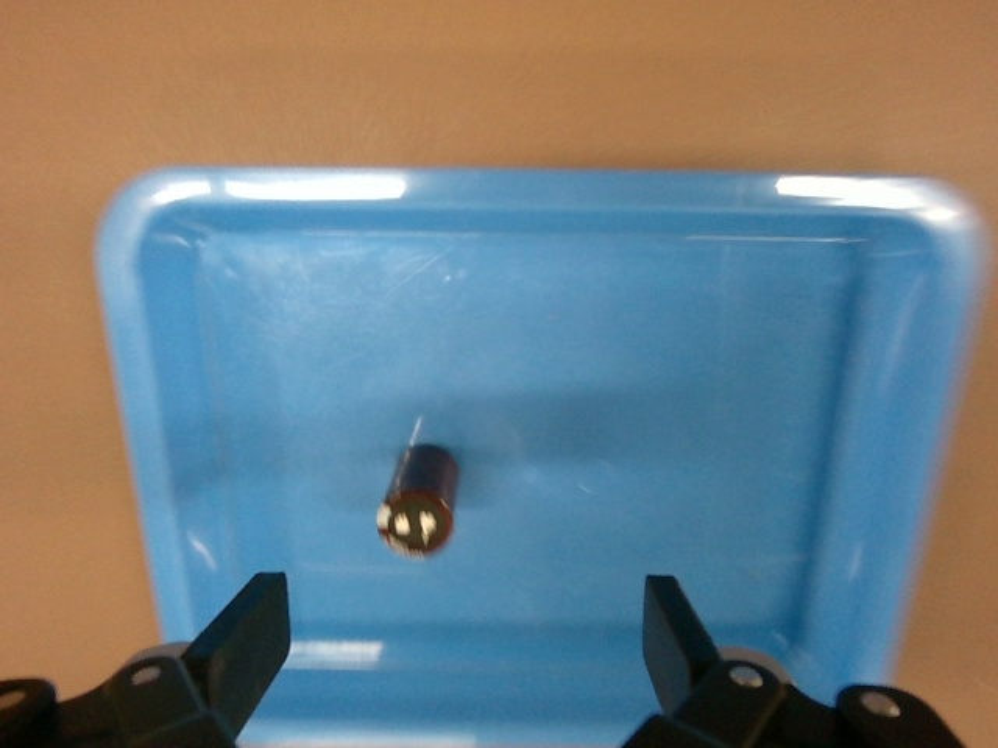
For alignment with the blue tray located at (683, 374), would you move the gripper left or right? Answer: Right.
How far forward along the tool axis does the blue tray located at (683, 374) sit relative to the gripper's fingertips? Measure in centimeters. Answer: About 10.5 cm.
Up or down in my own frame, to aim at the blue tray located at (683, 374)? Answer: Up.
